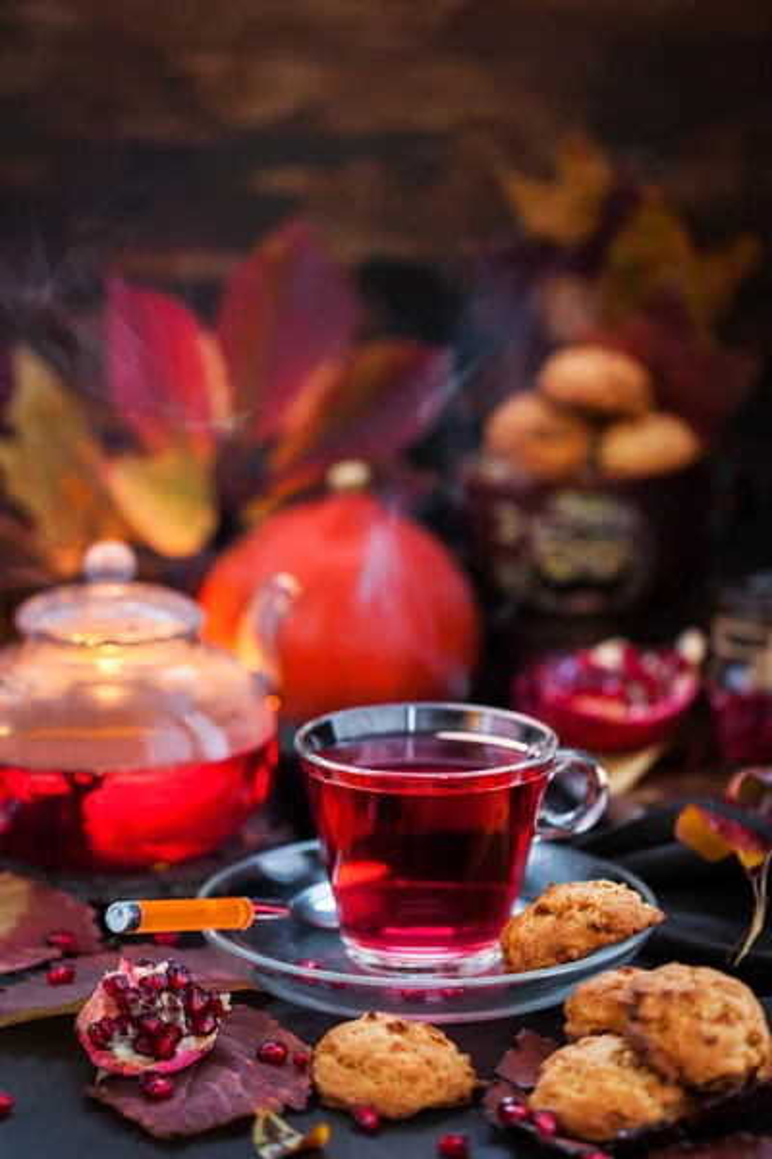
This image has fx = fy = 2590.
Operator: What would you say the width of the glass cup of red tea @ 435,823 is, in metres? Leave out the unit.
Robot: 0.089
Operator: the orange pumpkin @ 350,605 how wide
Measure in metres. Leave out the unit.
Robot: 0.127
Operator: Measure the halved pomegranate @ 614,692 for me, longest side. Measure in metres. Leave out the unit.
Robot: 0.082
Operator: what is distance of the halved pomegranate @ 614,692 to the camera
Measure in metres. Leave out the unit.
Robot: 1.135
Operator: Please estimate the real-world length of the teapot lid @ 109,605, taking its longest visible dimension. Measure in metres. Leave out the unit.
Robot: 0.066
